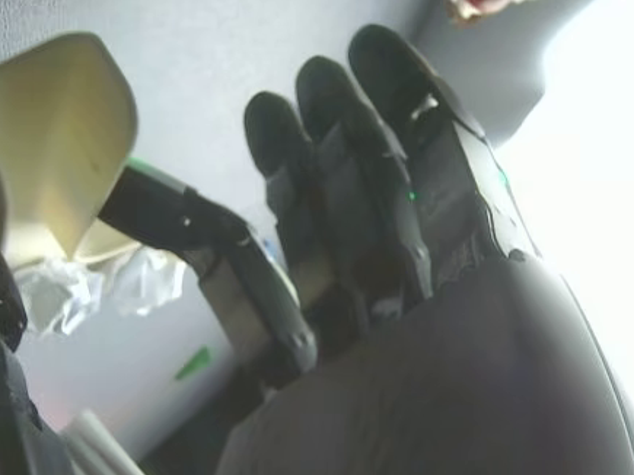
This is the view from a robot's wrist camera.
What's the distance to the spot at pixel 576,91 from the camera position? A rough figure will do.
12 inches
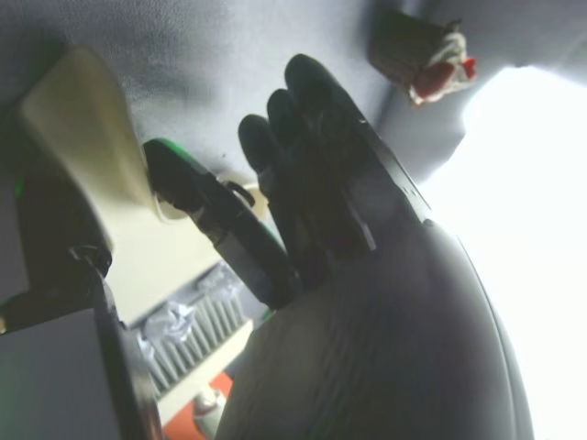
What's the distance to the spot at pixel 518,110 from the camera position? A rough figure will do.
11 inches
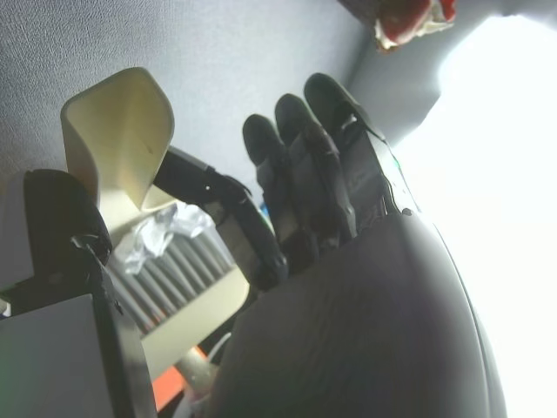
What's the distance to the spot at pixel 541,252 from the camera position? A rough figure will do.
13 inches
